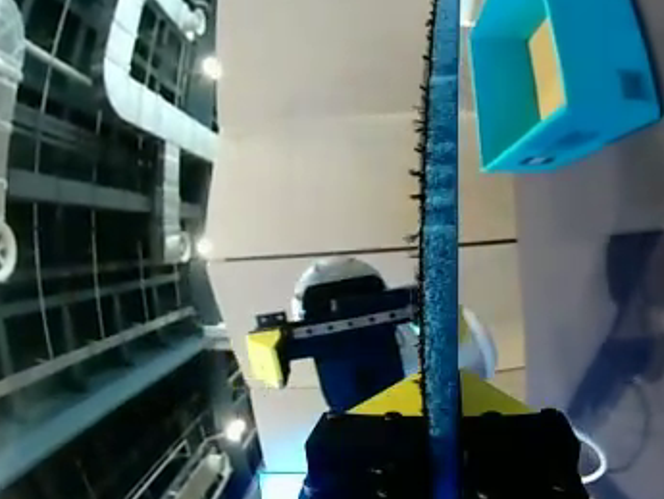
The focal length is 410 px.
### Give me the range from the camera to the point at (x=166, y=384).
5.89 meters

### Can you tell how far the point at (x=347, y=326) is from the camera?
0.29 meters

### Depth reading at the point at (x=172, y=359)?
5.75 meters

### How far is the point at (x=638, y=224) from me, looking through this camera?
0.42 meters

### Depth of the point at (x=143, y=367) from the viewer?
5.22 meters

